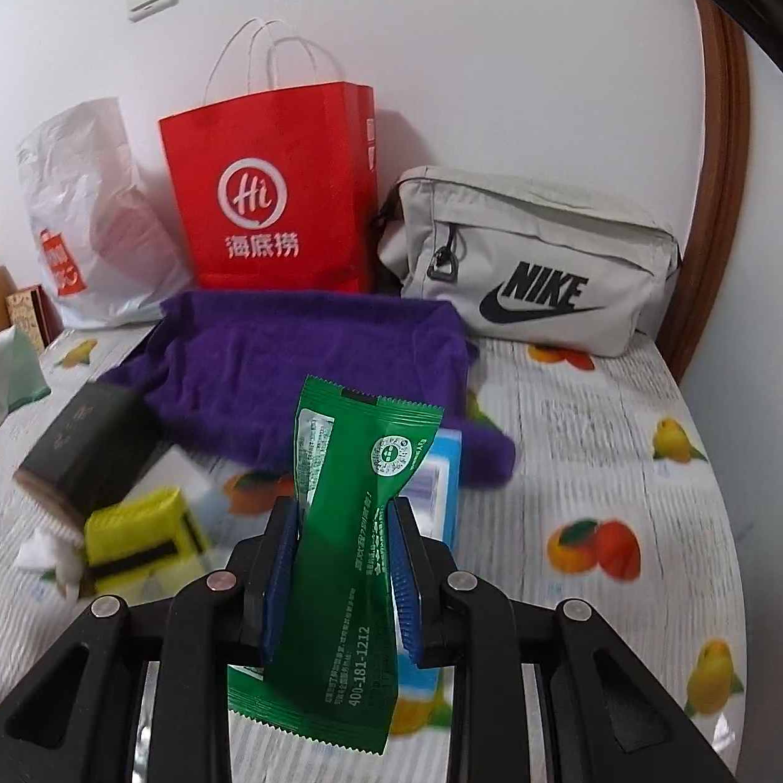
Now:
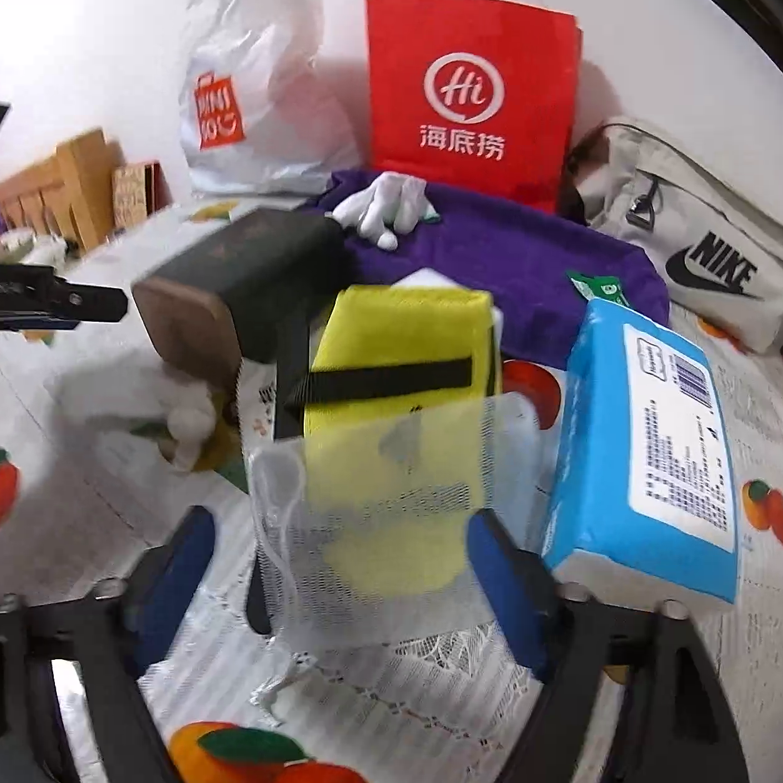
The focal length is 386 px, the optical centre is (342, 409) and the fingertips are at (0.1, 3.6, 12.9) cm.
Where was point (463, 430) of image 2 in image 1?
[184, 578]
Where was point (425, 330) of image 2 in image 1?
[136, 532]
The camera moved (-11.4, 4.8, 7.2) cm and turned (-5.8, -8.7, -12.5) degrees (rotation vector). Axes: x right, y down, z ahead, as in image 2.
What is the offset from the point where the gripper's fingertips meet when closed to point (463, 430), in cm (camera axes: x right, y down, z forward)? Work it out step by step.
In image 1: (184, 578)
Lens distortion: too large to triangulate
Estimated depth: about 13.0 cm
Right of the camera: about 4.3 cm
Down from the camera: about 0.7 cm
From the fingertips = (right, down, depth) - fingertips = (4.3, 0.7, 13.0) - (0.1, 3.6, 12.9) = (4.2, -2.9, 0.1) cm
Would the fingertips close on that exact spot? no
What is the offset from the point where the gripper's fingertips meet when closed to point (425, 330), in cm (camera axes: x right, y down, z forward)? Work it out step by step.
In image 1: (136, 532)
Lens distortion: too large to triangulate
Estimated depth: about 11.8 cm
Right of the camera = (x - centre x) * depth / focal length = (425 - 342) * 11.8 / 386 = 2.5 cm
Down from the camera = (y - centre y) * depth / focal length = (330 - 409) * 11.8 / 386 = -2.4 cm
From the fingertips = (right, down, depth) - fingertips = (2.5, -2.4, 11.8) - (0.1, 3.6, 12.9) = (2.4, -6.0, -1.1) cm
Would the fingertips close on that exact spot? no
